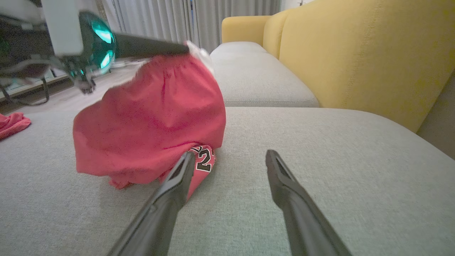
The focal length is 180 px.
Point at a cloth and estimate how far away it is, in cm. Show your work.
Position in the image: (149, 131)
Edges: (141, 183), (158, 55)
Span in the image = √((158 - 141)² + (183 - 55)²) = 129 px
Physical span ≈ 14.3 cm
Depth = focal length × physical span / span in the image = 180 × 14.3 / 129 = 20.0 cm
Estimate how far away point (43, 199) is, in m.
0.20
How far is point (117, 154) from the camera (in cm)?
18.2
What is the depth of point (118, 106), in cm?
18.1
